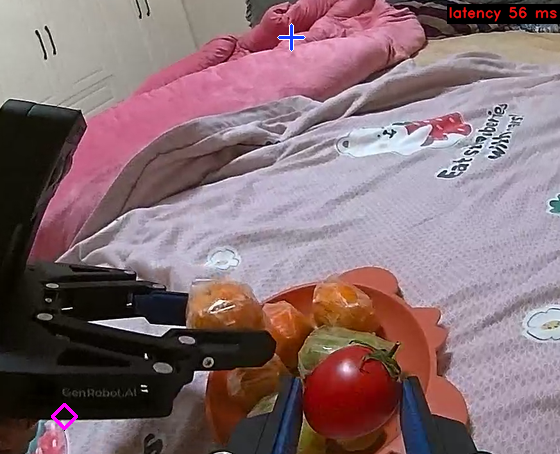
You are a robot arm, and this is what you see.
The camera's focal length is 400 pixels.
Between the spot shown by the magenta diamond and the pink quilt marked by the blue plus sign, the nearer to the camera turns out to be the spot shown by the magenta diamond.
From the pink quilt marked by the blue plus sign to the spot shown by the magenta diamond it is 144 cm.
